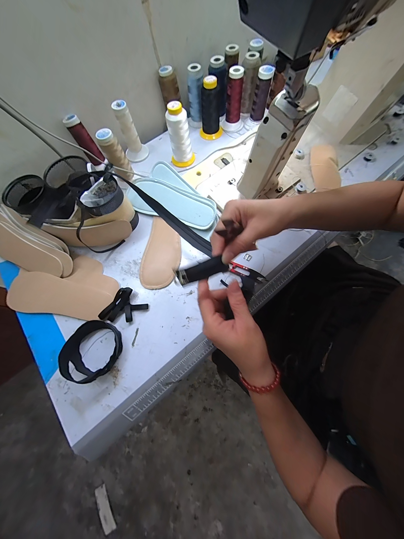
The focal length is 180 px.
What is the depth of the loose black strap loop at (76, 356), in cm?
31.1
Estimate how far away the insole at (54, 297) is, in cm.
36.6
